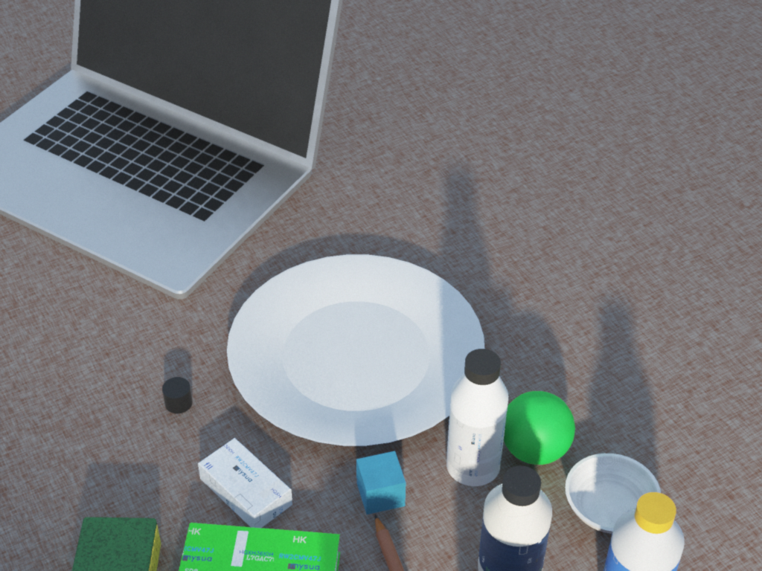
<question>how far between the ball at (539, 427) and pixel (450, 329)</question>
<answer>About 18 cm, straight-line.</answer>
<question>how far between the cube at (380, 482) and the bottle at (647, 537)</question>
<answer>About 24 cm, straight-line.</answer>
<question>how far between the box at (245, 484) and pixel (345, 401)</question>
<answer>About 14 cm, straight-line.</answer>
